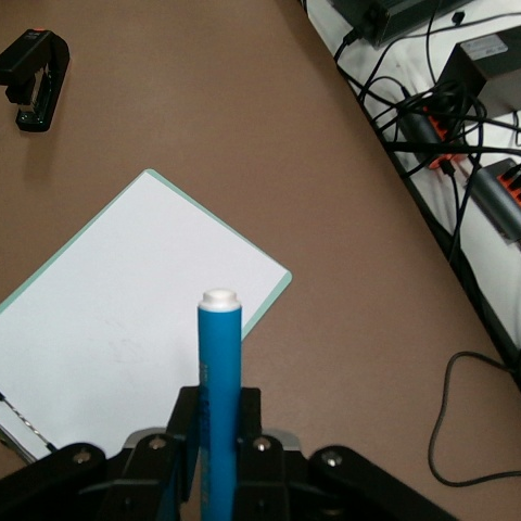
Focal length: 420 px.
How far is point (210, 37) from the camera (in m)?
0.60
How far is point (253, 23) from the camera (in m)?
0.61
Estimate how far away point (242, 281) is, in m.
0.46
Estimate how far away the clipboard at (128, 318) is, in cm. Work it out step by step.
Real size ≈ 30.7 cm
Edge pixels: (2, 440), (226, 224)
Size in pixels = √((226 − 2)² + (440 − 224)²) = 311 px
Distance from the camera = focal length × real size / size in pixels = 420 × 30.7 / 311 = 41.5 cm
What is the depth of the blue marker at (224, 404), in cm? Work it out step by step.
Real size ≈ 1.3 cm
Edge pixels: (201, 404), (238, 404)
Size in pixels = 238 − 201 = 37 px
Distance from the camera = focal length × real size / size in pixels = 420 × 1.3 / 37 = 14.8 cm
